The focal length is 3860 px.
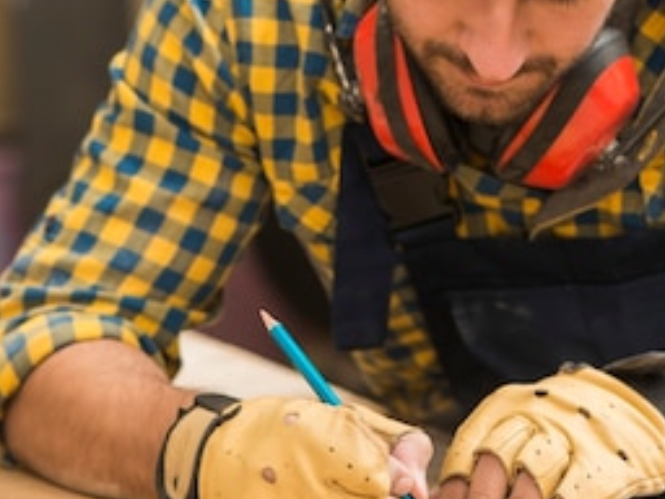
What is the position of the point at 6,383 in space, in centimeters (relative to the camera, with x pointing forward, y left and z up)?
(419, 35, -14)

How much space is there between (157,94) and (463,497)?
0.92 metres

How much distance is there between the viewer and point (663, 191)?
4242 millimetres

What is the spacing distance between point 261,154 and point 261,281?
6500mm

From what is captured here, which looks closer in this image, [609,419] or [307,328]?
[609,419]

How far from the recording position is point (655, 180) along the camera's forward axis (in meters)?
4.22

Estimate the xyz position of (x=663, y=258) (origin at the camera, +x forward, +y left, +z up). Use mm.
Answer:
(4296, -369, -10)

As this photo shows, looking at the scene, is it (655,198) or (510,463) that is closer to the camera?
(510,463)

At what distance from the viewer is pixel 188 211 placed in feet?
14.4

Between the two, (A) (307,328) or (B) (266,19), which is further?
(A) (307,328)

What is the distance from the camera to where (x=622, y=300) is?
4291 mm

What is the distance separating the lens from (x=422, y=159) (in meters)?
4.08

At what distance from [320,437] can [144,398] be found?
1.91ft

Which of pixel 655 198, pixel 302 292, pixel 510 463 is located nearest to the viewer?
pixel 510 463

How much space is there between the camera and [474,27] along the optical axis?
149 inches

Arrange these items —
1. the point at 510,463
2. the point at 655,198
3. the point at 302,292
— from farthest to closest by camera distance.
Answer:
1. the point at 302,292
2. the point at 655,198
3. the point at 510,463

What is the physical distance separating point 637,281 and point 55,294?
2.13ft

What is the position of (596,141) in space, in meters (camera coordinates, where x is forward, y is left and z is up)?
(3.97, -0.27, 0.11)

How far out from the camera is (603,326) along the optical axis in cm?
430

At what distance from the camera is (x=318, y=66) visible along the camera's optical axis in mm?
4293

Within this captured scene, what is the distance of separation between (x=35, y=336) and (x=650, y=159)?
2.33 feet

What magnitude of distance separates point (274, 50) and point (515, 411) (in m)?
0.80

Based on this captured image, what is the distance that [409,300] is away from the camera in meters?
4.50
